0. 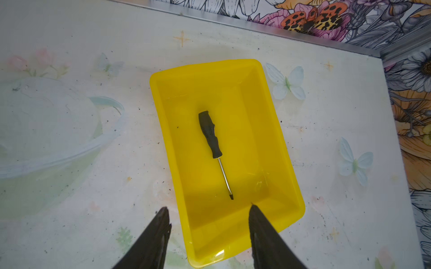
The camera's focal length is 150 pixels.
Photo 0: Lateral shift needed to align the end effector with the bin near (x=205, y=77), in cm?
0.5cm to the left
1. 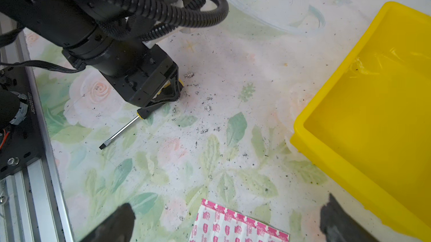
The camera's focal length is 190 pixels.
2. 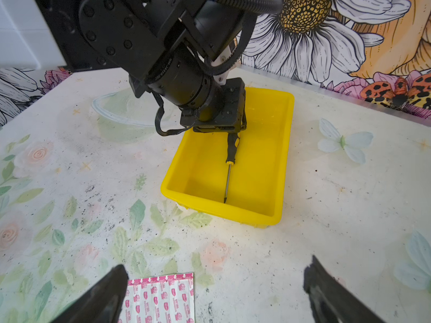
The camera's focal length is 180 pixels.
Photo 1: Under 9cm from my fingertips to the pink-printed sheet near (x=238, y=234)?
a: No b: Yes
a
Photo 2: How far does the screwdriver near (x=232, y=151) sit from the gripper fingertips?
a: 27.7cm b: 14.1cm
a
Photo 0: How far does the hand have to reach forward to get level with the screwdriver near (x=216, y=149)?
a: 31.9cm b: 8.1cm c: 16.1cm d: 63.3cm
c
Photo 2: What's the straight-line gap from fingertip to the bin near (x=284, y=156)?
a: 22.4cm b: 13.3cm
a
